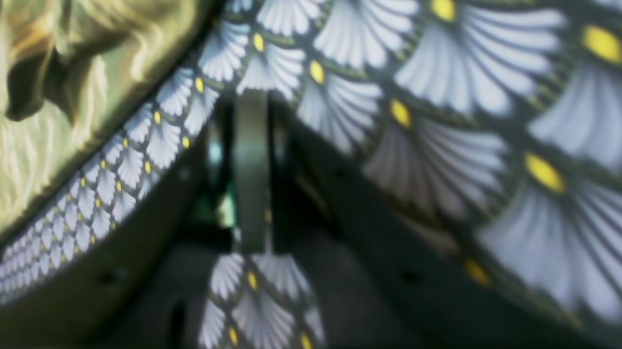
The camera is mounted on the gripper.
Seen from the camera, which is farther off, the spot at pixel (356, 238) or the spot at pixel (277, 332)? spot at pixel (277, 332)
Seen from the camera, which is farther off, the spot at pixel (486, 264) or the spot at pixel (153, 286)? spot at pixel (486, 264)
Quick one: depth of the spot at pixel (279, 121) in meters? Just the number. 0.096
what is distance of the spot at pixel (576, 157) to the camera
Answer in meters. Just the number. 0.080
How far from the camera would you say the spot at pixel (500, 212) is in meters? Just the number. 0.090
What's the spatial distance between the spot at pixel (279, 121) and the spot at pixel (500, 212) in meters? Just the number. 0.052
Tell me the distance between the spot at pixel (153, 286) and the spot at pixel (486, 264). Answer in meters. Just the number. 0.070
